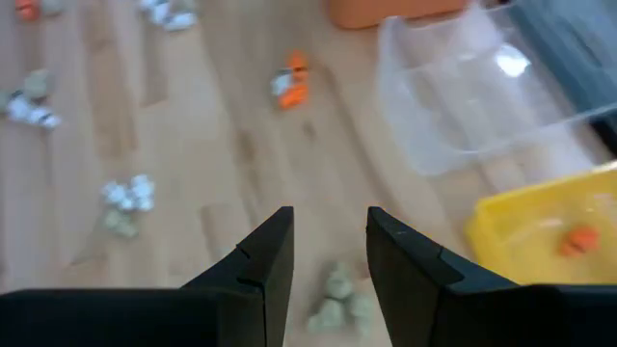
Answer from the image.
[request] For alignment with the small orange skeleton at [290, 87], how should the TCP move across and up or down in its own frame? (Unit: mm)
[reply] left by 28 mm; up by 23 mm
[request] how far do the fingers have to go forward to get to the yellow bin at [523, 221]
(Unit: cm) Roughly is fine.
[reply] 16 cm
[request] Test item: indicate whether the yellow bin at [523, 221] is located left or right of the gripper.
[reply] right
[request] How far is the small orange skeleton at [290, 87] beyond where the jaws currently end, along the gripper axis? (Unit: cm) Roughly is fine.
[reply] 24 cm
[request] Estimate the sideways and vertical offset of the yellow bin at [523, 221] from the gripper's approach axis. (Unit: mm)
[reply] right by 190 mm; down by 88 mm
